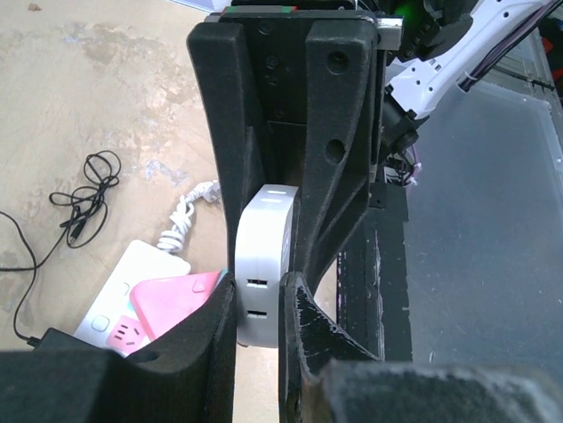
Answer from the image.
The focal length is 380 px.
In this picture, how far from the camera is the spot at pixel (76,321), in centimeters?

43.0 cm

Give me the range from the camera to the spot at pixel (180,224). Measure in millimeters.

491 mm

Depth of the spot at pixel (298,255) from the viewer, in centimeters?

15.7 cm

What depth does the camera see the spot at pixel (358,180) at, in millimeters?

180 mm

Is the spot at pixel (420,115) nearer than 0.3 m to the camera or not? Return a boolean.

false

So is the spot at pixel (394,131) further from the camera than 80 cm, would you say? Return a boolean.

false

